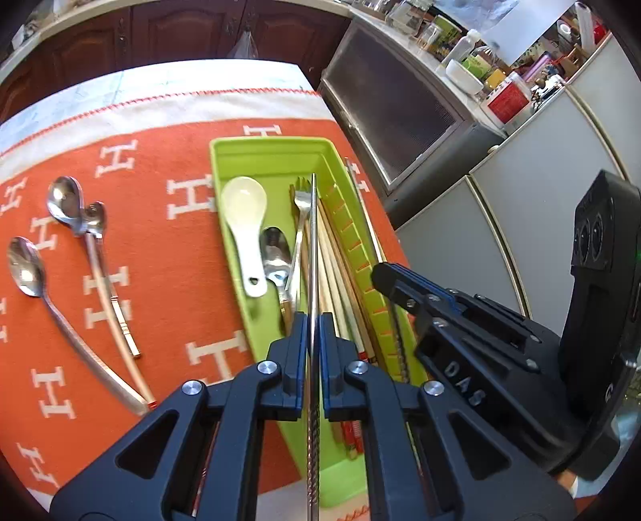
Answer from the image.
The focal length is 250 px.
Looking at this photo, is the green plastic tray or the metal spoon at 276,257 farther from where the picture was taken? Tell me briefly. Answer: The green plastic tray is more distant.
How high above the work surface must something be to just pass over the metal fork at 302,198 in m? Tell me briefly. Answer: It reaches 0.021 meters.
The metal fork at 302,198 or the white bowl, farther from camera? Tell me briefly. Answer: The white bowl sits farther back.
